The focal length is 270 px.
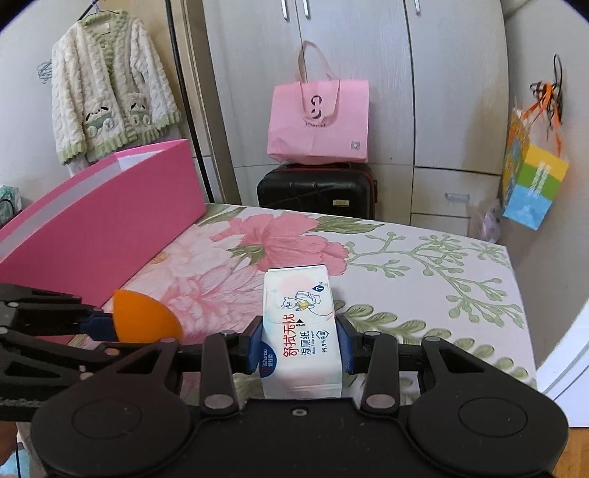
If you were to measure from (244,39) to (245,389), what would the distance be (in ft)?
3.414

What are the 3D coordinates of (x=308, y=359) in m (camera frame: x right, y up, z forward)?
(0.004, -0.045, 0.119)

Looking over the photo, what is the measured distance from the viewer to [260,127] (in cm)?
92.6

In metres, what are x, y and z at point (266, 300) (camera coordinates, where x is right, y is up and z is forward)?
(-0.018, -0.022, 0.147)

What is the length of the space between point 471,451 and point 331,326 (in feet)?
0.321

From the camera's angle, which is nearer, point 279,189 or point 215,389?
point 215,389

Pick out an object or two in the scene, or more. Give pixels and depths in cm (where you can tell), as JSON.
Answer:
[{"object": "cardigan", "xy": [107, 91], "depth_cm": 70.3}, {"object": "floral sheet", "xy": [405, 264], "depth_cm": 23.9}, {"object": "ball", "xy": [144, 318], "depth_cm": 13.4}, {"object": "pink paper bag", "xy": [318, 121], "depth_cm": 74.7}, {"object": "black suitcase", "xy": [317, 191], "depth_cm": 77.7}, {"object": "colourful gift bag", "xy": [534, 183]}]

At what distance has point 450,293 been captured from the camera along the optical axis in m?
0.203

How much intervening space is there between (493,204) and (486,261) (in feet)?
2.552

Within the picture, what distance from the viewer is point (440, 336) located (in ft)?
0.565

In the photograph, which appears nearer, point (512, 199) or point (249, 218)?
point (249, 218)

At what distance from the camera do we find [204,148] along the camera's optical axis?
1162 millimetres

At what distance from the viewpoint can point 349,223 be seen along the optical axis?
1.001 ft

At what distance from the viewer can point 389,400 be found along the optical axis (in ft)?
0.189

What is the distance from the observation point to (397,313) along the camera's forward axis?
19.5cm

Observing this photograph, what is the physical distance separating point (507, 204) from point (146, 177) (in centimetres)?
67.8

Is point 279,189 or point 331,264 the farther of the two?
point 279,189

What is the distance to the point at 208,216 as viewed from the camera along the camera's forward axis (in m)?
0.364
